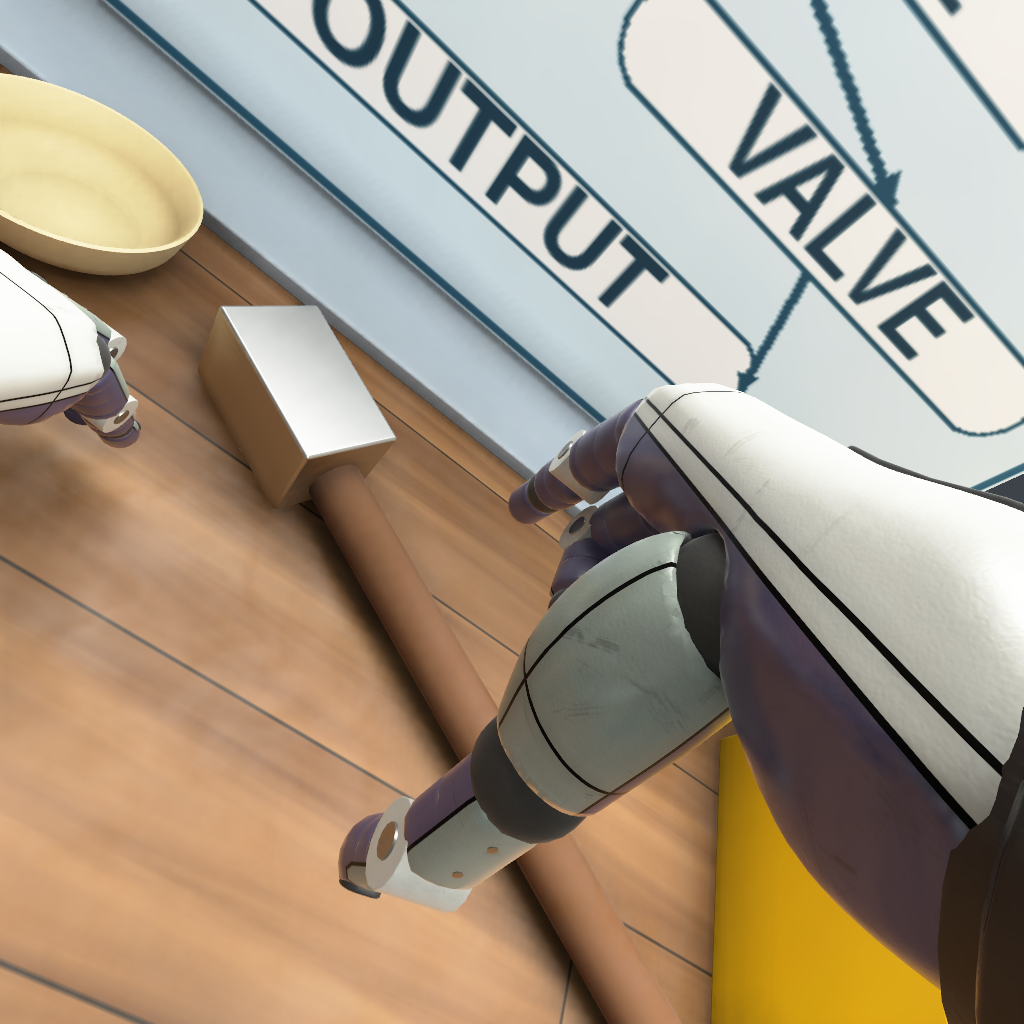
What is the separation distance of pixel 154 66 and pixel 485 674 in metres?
0.456

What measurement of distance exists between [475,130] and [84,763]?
0.400 metres

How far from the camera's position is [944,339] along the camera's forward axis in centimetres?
39.0

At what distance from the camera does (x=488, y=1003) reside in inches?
9.96

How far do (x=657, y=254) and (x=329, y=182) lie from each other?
243mm

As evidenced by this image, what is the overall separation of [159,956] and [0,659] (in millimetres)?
117

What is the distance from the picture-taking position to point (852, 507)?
67 mm

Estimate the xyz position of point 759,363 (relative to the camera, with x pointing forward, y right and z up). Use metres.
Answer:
(0.434, 0.180, 0.108)

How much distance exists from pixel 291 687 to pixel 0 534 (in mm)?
127

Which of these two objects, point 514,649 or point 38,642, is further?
point 514,649

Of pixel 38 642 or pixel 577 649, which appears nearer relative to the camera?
pixel 577 649

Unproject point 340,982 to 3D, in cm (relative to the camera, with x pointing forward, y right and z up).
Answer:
(22.7, -6.5, -17.9)

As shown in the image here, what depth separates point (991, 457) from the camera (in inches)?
16.99

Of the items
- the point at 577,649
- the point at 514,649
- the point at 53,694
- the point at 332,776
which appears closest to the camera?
the point at 577,649

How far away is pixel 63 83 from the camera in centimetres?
34.7

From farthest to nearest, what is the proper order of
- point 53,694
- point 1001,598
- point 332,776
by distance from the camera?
point 332,776 → point 53,694 → point 1001,598

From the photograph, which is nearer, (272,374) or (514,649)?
(272,374)

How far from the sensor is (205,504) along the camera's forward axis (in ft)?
0.941

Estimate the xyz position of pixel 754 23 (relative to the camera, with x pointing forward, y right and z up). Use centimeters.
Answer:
(31.6, 12.8, 25.9)

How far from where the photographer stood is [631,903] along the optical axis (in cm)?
31.7

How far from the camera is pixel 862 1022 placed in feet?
0.847

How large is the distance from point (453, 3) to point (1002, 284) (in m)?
0.367

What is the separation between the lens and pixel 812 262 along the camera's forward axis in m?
0.382
